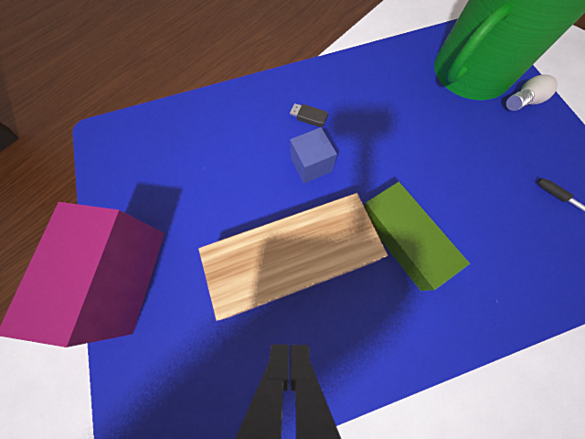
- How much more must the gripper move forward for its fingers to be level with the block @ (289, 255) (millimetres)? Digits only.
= 84
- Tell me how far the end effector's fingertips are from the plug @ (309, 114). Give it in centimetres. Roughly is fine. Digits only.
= 23
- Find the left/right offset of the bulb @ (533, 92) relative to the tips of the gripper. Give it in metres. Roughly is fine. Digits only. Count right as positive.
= +0.25
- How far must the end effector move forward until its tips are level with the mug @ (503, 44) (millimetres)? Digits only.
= 180
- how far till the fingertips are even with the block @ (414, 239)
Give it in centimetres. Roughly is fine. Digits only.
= 10
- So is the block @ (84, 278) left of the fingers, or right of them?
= left
